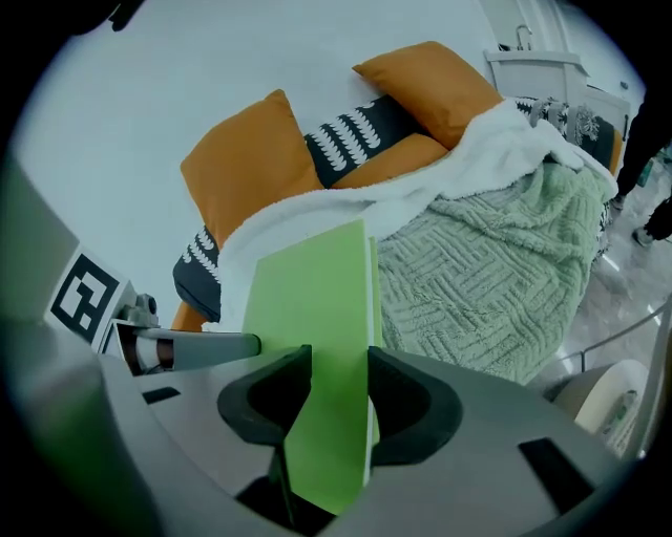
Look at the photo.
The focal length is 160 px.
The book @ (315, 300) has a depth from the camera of 0.119 meters.
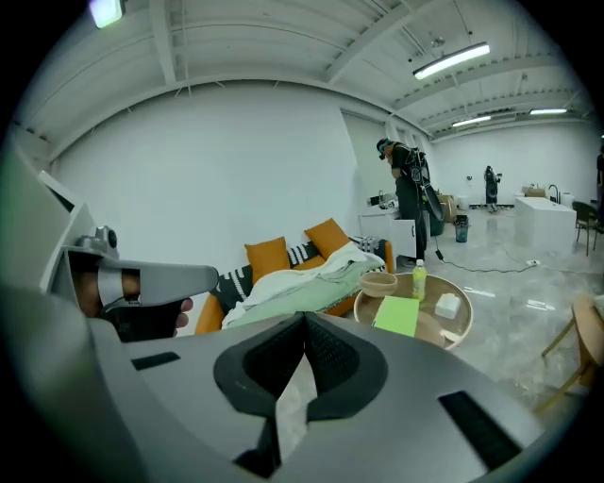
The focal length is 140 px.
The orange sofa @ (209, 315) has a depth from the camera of 0.869 meters.
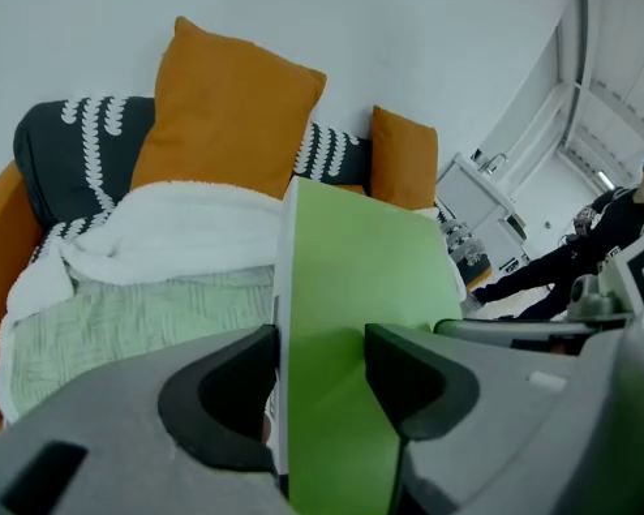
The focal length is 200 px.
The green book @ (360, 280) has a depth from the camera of 0.131 meters.
